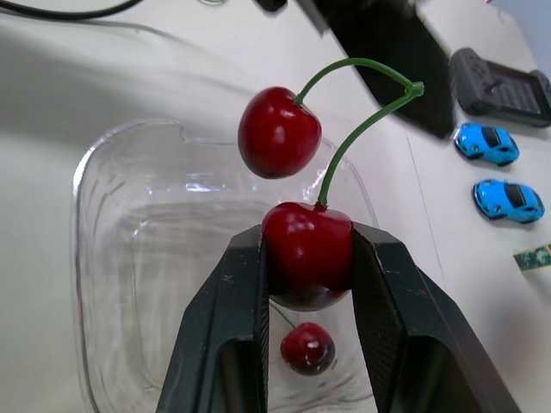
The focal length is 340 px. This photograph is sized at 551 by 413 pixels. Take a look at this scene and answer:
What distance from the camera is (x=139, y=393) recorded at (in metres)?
0.18

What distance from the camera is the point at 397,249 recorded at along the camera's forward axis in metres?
0.07

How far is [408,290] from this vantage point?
0.211 feet

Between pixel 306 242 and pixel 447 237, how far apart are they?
29.3 cm

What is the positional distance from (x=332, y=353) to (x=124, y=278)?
0.14 metres

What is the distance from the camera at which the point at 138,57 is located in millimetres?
271

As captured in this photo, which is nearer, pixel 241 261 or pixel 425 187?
pixel 241 261

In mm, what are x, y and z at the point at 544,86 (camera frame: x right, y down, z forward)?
(398, -182, 485)

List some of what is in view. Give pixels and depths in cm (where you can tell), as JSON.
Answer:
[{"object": "clear bowl", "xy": [112, 258]}, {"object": "green stem", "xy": [414, 87], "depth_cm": 9.6}, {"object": "free cherry", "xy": [280, 131], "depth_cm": 10.8}]

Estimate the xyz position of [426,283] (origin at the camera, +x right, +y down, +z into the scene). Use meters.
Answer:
(0.030, 0.015, 0.066)

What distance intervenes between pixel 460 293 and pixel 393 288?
0.28 m

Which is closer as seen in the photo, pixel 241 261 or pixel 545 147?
pixel 241 261

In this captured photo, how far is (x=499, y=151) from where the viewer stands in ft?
1.29

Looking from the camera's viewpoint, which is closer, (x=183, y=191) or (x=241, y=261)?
(x=241, y=261)

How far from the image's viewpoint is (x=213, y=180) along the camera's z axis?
9.78 inches

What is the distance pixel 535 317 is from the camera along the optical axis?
1.073 feet

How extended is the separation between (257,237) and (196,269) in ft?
0.47

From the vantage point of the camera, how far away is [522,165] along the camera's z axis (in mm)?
437
